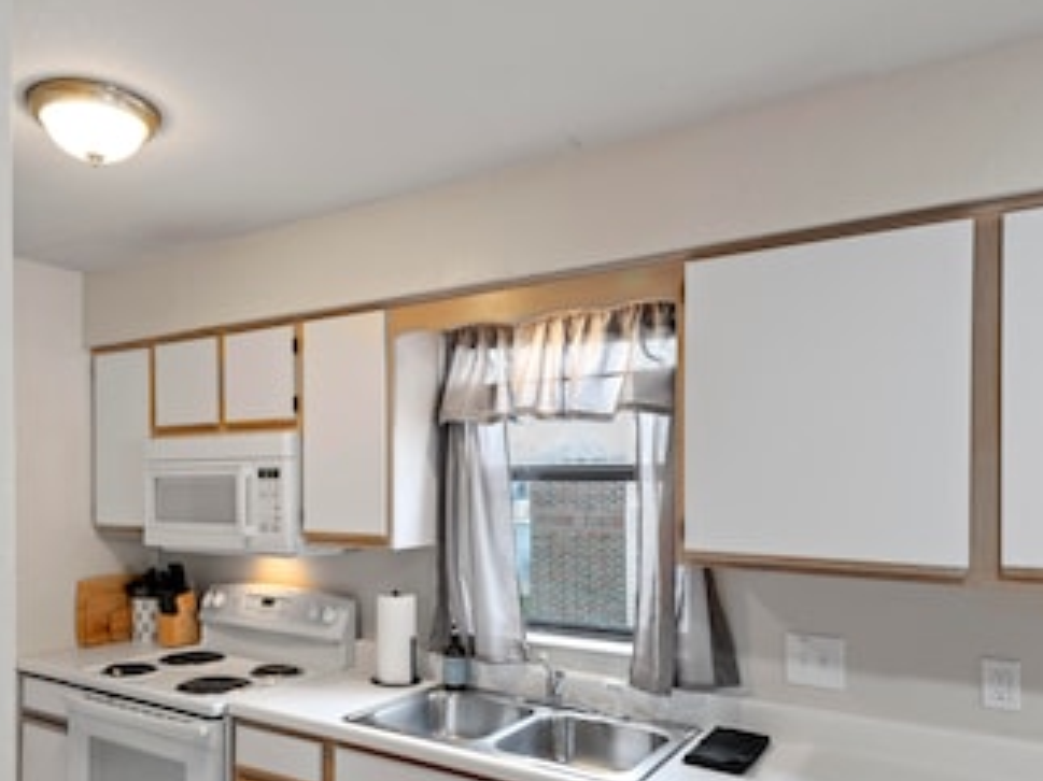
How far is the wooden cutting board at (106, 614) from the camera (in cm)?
339.7
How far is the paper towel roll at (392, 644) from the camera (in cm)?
267.2
